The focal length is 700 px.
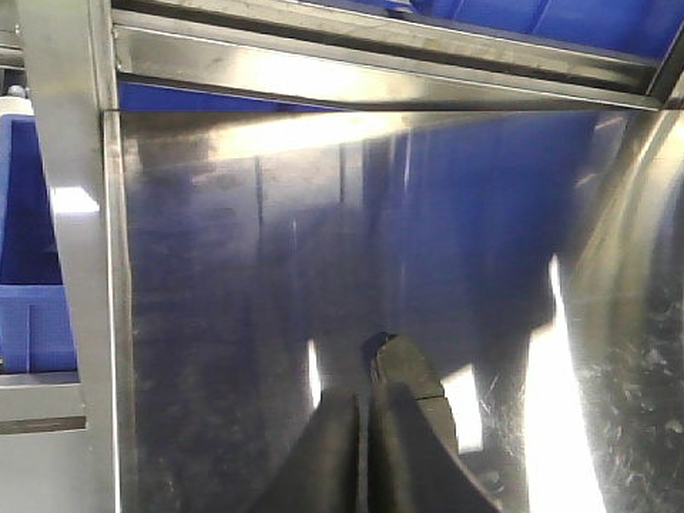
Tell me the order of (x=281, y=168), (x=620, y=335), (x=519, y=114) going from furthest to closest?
(x=519, y=114) → (x=281, y=168) → (x=620, y=335)

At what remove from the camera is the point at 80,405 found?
91.9cm

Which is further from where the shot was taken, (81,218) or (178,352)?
(81,218)

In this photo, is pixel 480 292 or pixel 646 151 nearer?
pixel 480 292

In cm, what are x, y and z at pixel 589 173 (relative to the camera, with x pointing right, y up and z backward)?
(22.5, 7.6, -64.1)

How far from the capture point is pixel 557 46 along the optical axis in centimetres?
72.6

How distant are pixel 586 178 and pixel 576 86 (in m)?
0.155

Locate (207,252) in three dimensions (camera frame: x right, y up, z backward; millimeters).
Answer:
(-91, 2, -481)

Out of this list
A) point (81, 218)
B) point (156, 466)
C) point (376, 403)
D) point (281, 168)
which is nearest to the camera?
point (376, 403)

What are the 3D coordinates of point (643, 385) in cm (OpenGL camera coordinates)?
(19.6, -8.4, -45.6)

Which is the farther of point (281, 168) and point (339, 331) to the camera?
point (281, 168)

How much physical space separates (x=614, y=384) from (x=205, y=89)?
401 millimetres

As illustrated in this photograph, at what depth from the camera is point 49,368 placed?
2.969 feet

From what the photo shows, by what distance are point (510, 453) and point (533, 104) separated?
42.8 centimetres

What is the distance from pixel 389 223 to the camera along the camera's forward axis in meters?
0.537

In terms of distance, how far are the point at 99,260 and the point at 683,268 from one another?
1.660 feet

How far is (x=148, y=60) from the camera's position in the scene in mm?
577

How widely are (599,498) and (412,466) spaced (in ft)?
1.129

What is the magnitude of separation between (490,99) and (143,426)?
0.476 metres

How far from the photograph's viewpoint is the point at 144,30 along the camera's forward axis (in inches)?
21.92

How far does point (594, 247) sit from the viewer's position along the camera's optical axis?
0.559 meters

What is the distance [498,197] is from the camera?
58.8cm

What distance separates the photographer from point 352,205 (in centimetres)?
54.5
